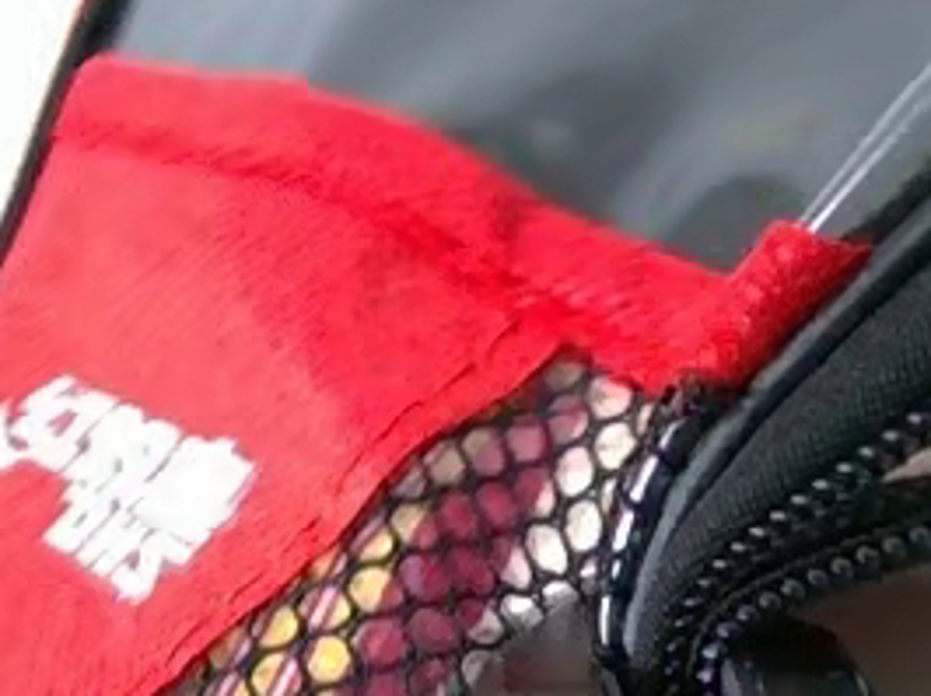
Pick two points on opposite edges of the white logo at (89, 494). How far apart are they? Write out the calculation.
Real size ≈ 1.4 cm
Edges: (50, 547), (148, 415)
Size in the image = √((148 - 50)² + (547 - 415)²) = 164 px
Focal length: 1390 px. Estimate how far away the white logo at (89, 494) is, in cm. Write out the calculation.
Depth = focal length · real size / size in the image = 1390 · 1.4 / 164 = 11.9 cm
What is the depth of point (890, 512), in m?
0.080
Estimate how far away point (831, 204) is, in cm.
8.4
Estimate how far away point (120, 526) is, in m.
0.114
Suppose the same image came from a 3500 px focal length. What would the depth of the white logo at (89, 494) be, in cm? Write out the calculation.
Depth = focal length · real size / size in the image = 3500 · 1.4 / 164 = 29.9 cm
